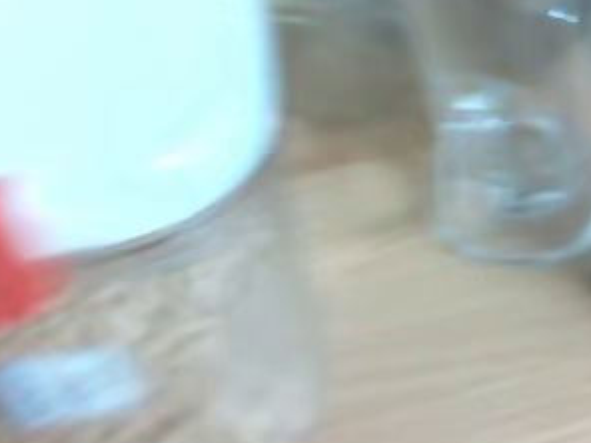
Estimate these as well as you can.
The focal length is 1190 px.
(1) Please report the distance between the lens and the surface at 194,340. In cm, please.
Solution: 31.9 cm
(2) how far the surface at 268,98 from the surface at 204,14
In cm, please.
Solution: 2.9 cm
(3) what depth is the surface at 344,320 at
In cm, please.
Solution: 40.3 cm
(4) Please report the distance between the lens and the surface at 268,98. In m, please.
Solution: 0.299 m
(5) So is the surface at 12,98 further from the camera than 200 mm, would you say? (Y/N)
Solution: Y
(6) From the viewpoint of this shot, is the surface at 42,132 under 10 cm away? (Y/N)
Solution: N
